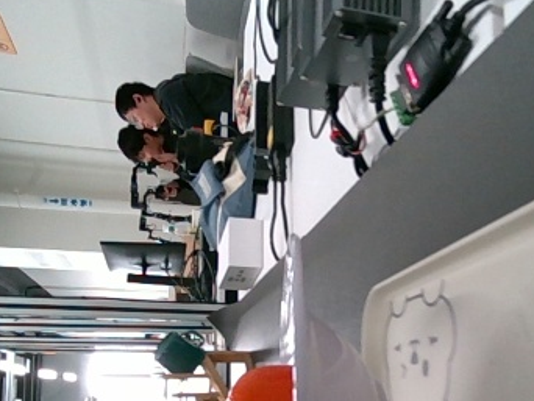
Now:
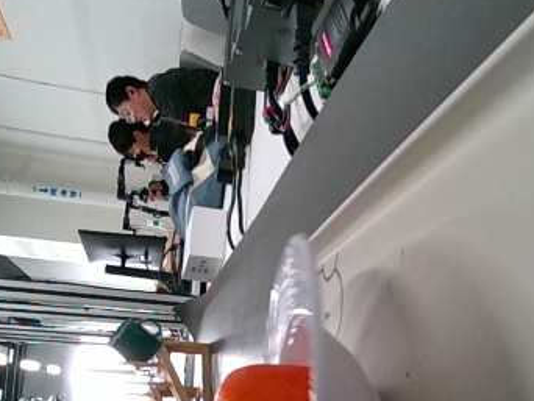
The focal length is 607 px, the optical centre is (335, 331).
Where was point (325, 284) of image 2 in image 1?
[426, 309]
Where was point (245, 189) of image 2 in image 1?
[290, 201]
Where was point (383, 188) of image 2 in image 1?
[515, 228]
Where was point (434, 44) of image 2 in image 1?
out of view
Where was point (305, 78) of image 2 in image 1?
[381, 105]
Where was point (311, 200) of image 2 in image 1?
[395, 224]
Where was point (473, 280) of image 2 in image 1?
out of view
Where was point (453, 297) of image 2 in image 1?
out of view
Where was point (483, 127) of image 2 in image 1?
out of view
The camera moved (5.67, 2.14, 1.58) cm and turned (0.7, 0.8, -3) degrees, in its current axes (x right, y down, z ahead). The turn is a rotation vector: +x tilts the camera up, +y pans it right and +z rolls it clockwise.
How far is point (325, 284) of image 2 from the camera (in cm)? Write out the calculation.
In image 1: (426, 309)
Lens distortion: small
Corrected for the turn = (426, 309) rotated by (-0.7, -0.8, 3) degrees = (418, 321)
Parallax in x = 418 - 325 = 93 px
Pixels from centre = 418 - 335 = 83 px
Depth = (focal length * move right - pixels from centre * move ahead) / parallax = (607 * 5.67 - 83 * 1.58) / 93 = (3441.69 - 131.14) / 93 = 3310.55 / 93 = 35.6 cm
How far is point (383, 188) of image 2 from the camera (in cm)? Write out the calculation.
In image 1: (515, 228)
Lens distortion: small
Corrected for the turn = (515, 228) rotated by (-0.7, -0.8, 3) degrees = (510, 245)
Parallax in x = 510 - 383 = 127 px
Pixels from centre = 510 - 335 = 175 px
Depth = (focal length * move right - pixels from centre * move ahead) / parallax = (607 * 5.67 - 175 * 1.58) / 127 = (3441.69 - 276.5) / 127 = 3165.19 / 127 = 24.9 cm
